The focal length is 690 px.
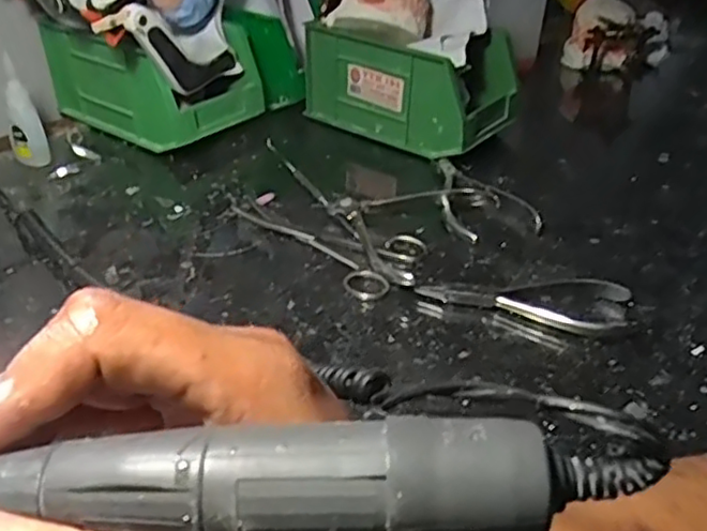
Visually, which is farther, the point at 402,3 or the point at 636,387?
the point at 402,3

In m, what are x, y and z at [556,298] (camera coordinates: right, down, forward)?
(0.125, 0.020, 0.428)

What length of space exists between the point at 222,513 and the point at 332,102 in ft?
1.707

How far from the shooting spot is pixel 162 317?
162 millimetres

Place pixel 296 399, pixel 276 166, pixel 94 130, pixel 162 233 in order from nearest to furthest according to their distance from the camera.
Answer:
pixel 296 399, pixel 162 233, pixel 276 166, pixel 94 130

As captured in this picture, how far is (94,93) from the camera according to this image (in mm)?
599

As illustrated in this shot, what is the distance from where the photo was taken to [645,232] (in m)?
0.487

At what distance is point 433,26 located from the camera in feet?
1.995

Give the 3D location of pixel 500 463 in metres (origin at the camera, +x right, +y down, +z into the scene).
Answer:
(0.031, 0.041, 0.145)

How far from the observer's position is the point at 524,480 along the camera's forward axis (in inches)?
5.68

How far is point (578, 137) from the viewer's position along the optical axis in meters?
0.731

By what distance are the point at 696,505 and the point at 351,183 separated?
47.9 cm

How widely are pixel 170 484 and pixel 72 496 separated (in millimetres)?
23

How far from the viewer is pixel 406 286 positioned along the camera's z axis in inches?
16.68

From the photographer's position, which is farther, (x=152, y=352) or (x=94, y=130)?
(x=94, y=130)

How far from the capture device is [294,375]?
174 millimetres

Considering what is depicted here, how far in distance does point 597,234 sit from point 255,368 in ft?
1.241

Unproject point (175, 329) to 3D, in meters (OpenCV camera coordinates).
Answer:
(-0.042, 0.015, 0.162)

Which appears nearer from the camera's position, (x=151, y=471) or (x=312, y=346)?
(x=151, y=471)

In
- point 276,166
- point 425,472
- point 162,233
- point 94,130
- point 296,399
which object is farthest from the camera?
point 94,130

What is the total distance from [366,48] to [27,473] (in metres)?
0.491

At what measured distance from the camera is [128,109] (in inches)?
22.77

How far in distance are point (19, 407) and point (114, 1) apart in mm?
397
